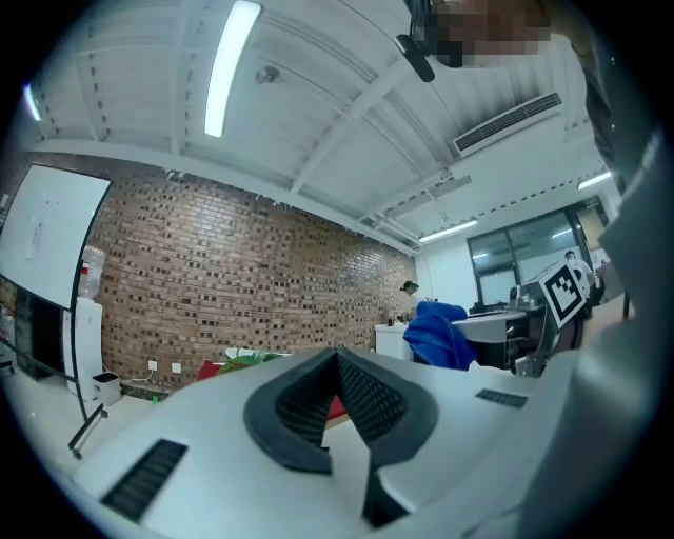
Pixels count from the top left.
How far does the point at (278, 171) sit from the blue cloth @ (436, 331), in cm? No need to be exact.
around 287 cm
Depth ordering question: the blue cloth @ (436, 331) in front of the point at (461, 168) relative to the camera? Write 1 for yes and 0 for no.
1
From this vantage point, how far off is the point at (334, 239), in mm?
around 2783 mm
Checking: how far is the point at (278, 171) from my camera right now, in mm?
around 2278 mm
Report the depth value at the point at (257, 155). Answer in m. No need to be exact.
around 1.93 m
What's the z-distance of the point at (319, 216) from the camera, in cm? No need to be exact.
around 270 cm
